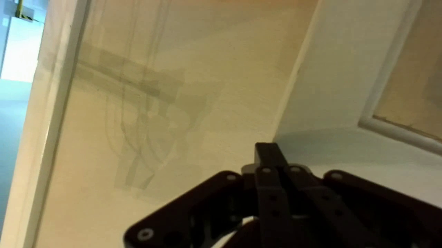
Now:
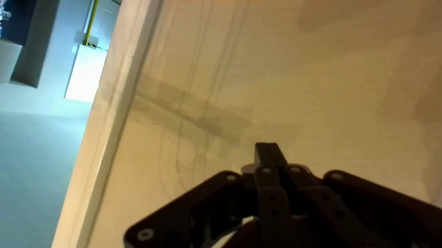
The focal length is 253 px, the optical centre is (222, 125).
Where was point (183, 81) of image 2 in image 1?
[123, 48]
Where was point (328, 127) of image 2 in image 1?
[242, 82]
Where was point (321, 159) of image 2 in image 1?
[238, 108]
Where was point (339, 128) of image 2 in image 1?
[250, 83]
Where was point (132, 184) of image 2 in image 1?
[82, 147]
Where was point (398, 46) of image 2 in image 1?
[289, 16]
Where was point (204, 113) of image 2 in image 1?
[143, 77]
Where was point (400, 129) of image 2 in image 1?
[291, 81]
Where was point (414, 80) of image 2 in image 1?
[300, 43]
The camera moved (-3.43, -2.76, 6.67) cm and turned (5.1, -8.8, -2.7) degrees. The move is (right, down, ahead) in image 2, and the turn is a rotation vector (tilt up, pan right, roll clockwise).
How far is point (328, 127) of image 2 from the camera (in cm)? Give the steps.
Same point in image 1: (242, 82)
Lens distortion: small
Corrected for the turn = (242, 82) rotated by (-5.1, 8.8, 2.7) degrees = (283, 106)
Shift in x = 283 - 328 = -45 px
Pixels from centre = 283 - 222 = 61 px
Depth = (focal length * move right - pixels from centre * move ahead) / shift = (253 * (-3.43) - 61 * 6.67) / (-45) = (-867.79 - 406.87) / (-45) = -1274.66 / (-45) = 28.3 cm
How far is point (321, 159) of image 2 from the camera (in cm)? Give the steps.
Same point in image 1: (238, 108)
Lens distortion: small
Corrected for the turn = (238, 108) rotated by (-5.1, 8.8, 2.7) degrees = (278, 132)
Shift in x = 278 - 321 = -43 px
Pixels from centre = 278 - 222 = 56 px
Depth = (focal length * move right - pixels from centre * move ahead) / shift = (253 * (-3.43) - 56 * 6.67) / (-43) = (-867.79 - 373.52) / (-43) = -1241.31 / (-43) = 28.9 cm
